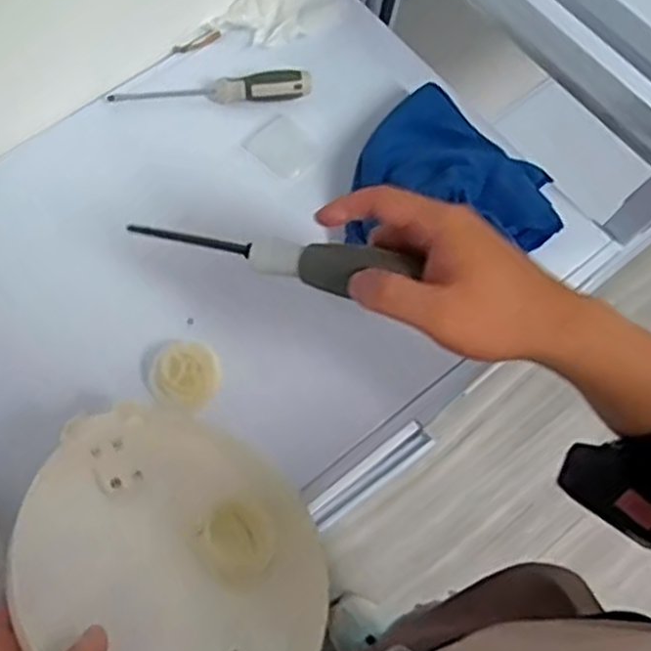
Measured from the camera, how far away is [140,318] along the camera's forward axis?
62.0 cm

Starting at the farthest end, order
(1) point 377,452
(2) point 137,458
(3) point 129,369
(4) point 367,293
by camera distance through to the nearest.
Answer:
(1) point 377,452 > (3) point 129,369 > (2) point 137,458 > (4) point 367,293

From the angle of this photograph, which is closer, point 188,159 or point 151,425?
point 151,425

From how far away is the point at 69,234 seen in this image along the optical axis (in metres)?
0.636

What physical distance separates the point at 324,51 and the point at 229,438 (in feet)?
1.234

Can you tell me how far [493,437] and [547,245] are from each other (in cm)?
82.4

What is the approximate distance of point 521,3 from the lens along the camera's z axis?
0.640 metres

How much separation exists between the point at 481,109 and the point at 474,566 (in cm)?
106.1

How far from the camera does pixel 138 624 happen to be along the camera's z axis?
18.14 inches

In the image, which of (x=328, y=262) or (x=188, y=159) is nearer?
(x=328, y=262)

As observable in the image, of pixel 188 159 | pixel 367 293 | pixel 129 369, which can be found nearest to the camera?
pixel 367 293

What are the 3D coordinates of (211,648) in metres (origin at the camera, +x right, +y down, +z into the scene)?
(-0.072, 0.200, 0.478)

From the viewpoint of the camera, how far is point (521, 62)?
645 mm

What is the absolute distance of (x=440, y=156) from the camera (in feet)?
2.055

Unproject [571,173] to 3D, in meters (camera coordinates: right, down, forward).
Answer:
(0.215, -0.135, 0.684)

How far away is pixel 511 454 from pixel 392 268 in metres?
1.136

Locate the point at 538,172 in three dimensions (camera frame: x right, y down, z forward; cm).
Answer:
(18.7, -13.7, 68.5)

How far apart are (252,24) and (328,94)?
0.340 feet

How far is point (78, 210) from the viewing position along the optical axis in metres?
0.640

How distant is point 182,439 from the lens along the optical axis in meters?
0.543

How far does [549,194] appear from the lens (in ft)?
2.268

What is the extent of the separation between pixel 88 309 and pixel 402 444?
95.6cm

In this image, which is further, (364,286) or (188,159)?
(188,159)
